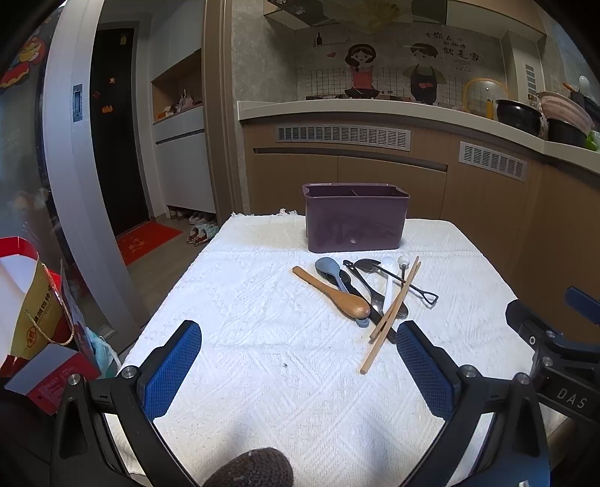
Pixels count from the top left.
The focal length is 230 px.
Q: Does the kitchen counter at (375, 109) fall at a range of less than 47 cm from the camera?
(A) Yes
(B) No
A: B
Q: What's the range from the camera to the wooden spoon at (333, 293)?
(A) 30.7 cm
(B) 14.9 cm
A: A
Q: Could you estimate how far the grey-blue spoon at (329, 270) is from the camera?
(A) 34.4 cm
(B) 16.8 cm
(C) 8.2 cm
(D) 70.3 cm
A: A
Q: Please estimate how far the wooden spoon at (333, 293) lies from the purple utensil holder at (356, 219).
(A) 14.4 cm
(B) 30.9 cm
A: A
Q: The small black shovel-shaped spoon at (408, 285) vs the white textured cloth at (281, 337), which is nearer the lens?
(A) the small black shovel-shaped spoon
(B) the white textured cloth
A: B
Q: Find the distance between the purple utensil holder at (356, 219) and the camera.
(A) 38.3 cm
(B) 22.1 cm
A: A
